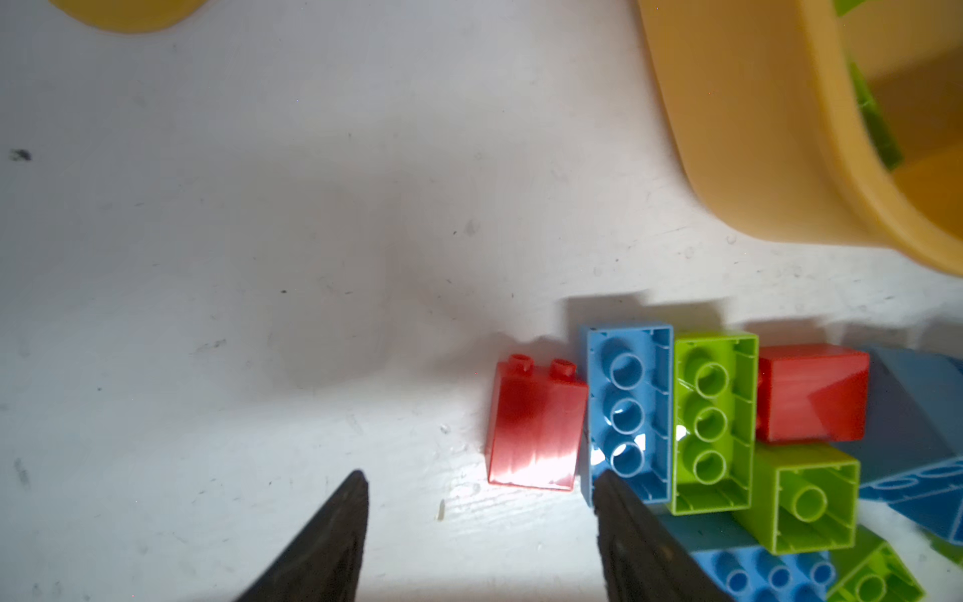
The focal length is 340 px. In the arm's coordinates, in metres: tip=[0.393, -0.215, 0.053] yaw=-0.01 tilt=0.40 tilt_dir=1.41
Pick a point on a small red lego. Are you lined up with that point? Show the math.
Small red lego: pixel (534, 427)
Where the gripper would land: (470, 422)
Offset right in the image ≈ 0.023 m
Offset up in the image ≈ 0.004 m
Image right, in the arm's axes = (cos(yaw), sin(yaw)) = (cos(-0.01), sin(-0.01)) = (1.000, -0.010)
Image up, in the arm's axes = (-sin(yaw), cos(yaw)) = (0.010, 1.000)
Move = offset right * image right + offset up * image up = 0.023 * (1.000, -0.010) + 0.004 * (0.010, 1.000) = (0.023, 0.004) m
Goal = tip + move = (0.393, -0.215) + (0.023, 0.004) = (0.416, -0.211) m
Distance to move = sqrt(0.023^2 + 0.004^2) = 0.023 m
Lined up (within 0.02 m)? 0.023 >= 0.02, so no
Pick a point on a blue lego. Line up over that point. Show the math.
Blue lego: pixel (627, 407)
Where the gripper would land: (470, 422)
Offset right in the image ≈ 0.061 m
Offset up in the image ≈ 0.008 m
Image right, in the arm's axes = (cos(yaw), sin(yaw)) = (cos(-0.01), sin(-0.01)) = (1.000, -0.010)
Image up, in the arm's axes = (-sin(yaw), cos(yaw)) = (0.010, 1.000)
Move = offset right * image right + offset up * image up = 0.061 * (1.000, -0.010) + 0.008 * (0.010, 1.000) = (0.061, 0.007) m
Goal = tip + move = (0.393, -0.215) + (0.061, 0.007) = (0.454, -0.208) m
Distance to move = sqrt(0.061^2 + 0.007^2) = 0.061 m
Lined up already (within 0.02 m)? 0.061 >= 0.02, so no
